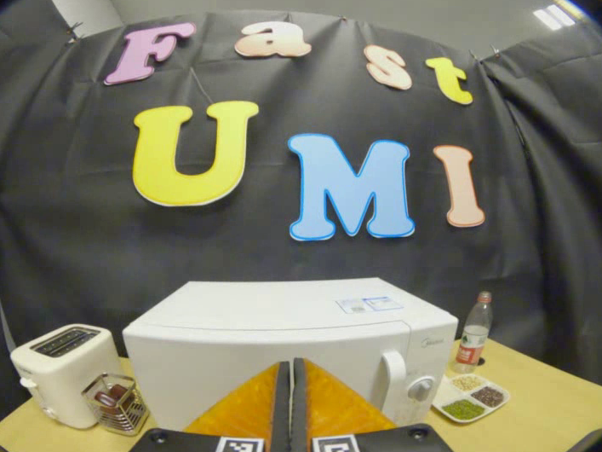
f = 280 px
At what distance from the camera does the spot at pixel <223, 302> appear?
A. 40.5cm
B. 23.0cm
A
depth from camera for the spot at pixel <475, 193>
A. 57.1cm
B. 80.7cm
B
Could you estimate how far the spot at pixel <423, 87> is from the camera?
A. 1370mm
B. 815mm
B
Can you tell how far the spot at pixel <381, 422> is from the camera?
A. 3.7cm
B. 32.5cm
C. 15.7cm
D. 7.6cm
D
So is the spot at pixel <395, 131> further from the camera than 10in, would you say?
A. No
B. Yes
B
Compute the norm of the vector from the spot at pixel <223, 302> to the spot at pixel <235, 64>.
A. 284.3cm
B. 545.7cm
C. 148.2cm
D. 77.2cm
D
